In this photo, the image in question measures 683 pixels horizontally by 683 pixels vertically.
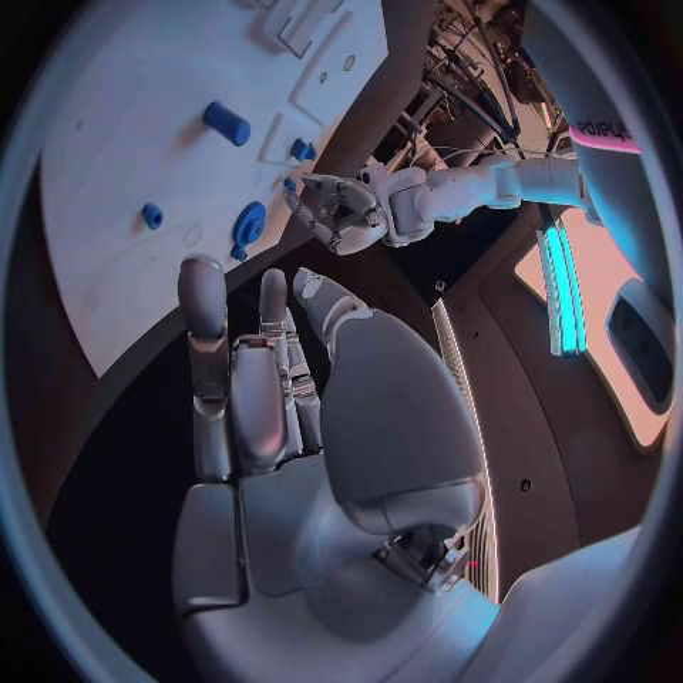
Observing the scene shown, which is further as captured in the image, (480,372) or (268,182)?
(480,372)

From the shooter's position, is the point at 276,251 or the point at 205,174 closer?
the point at 205,174

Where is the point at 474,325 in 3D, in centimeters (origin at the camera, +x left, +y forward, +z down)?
(-157.9, 187.9, -14.2)

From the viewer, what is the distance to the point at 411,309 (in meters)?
2.197

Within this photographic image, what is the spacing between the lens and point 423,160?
149.1cm

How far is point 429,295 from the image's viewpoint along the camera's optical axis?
8.762 ft

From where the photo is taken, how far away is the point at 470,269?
238.5cm

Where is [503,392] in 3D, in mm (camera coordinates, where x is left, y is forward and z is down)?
(-1418, 1260, 352)

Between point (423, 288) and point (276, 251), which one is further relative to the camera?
point (423, 288)

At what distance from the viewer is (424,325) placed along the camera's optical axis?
2260 mm

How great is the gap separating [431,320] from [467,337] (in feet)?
2.086

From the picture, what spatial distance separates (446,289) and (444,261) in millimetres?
345

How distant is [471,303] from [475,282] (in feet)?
1.079

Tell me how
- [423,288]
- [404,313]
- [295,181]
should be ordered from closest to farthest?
1. [295,181]
2. [404,313]
3. [423,288]

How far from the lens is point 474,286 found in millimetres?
2162

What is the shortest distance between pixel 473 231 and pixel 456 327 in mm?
1265

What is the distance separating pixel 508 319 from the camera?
151.2 cm

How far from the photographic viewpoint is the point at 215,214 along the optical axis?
18.5 centimetres

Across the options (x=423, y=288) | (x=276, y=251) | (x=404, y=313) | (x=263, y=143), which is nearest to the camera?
(x=263, y=143)

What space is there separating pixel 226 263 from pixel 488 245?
3.284 m

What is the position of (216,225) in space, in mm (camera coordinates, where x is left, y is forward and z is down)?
(153, 201, -117)

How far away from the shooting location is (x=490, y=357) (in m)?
1.526

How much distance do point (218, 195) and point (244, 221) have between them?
0.211ft
